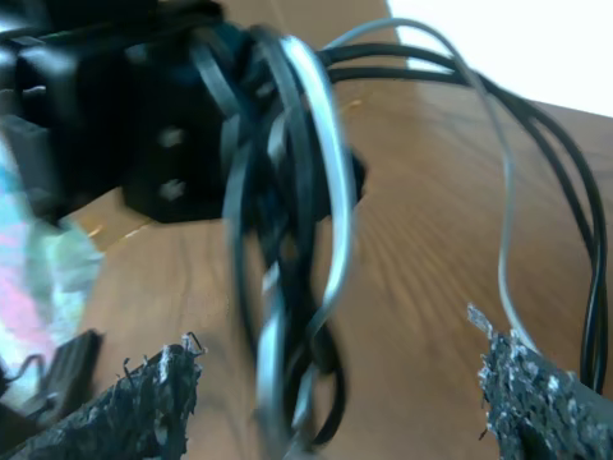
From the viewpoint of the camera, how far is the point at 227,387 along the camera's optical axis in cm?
42.8

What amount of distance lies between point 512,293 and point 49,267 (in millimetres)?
973

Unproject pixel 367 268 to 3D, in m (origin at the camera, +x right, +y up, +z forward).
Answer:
(0.070, -0.044, 0.472)

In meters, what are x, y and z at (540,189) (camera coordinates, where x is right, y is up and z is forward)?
(0.256, 0.044, 0.437)

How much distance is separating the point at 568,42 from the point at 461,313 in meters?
0.38

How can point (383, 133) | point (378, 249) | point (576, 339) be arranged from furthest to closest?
1. point (383, 133)
2. point (378, 249)
3. point (576, 339)

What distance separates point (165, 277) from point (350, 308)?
38.3cm

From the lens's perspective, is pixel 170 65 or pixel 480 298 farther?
pixel 480 298

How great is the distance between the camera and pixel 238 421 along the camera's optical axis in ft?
1.27

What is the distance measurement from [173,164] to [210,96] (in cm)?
2.8

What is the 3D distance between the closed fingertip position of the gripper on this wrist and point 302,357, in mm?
18

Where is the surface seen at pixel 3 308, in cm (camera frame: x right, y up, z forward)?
(-68.4, -17.7, 96.7)

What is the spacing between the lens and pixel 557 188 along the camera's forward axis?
0.43 m

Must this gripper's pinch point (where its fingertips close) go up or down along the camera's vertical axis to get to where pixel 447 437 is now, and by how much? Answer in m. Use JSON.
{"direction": "down", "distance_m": 0.112}

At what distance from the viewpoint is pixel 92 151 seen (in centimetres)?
13.2

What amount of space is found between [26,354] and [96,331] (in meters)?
0.54

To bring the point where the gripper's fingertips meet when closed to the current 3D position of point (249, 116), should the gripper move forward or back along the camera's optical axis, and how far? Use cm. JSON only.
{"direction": "forward", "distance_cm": 3.0}

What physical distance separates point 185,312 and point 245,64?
491 millimetres

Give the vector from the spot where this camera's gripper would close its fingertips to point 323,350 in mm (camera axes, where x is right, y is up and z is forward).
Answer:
(0, 2, 17)

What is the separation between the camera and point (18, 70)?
0.11 metres

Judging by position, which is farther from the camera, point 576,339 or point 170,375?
point 576,339

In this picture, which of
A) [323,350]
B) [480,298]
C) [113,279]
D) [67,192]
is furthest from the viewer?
[113,279]

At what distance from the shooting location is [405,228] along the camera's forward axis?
0.50 metres

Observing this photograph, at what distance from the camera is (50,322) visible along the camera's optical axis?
1.01 meters

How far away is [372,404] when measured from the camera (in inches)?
13.21

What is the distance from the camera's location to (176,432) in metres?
0.09
